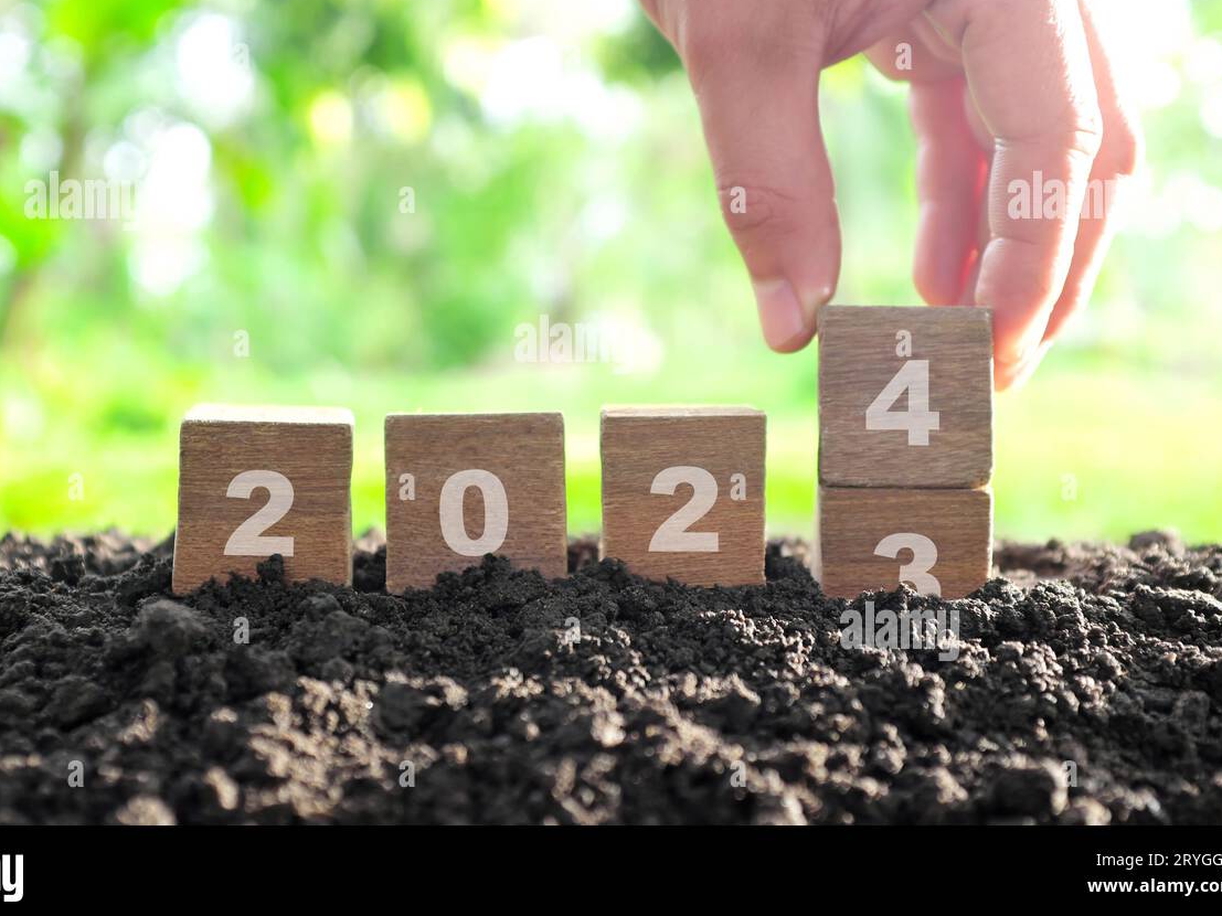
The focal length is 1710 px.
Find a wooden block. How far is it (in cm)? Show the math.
Position in the image: (264, 492)
Edges: (173, 562), (353, 427)
Apparent size = sqrt((353 - 173)**2 + (562 - 427)**2) = 225 px
Real size ~ 3.9 cm
Depth = focal length * real size / apparent size = 1710 * 3.9 / 225 = 29.6 cm
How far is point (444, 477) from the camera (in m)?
0.301
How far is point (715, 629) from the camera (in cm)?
27.7
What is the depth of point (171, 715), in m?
0.250
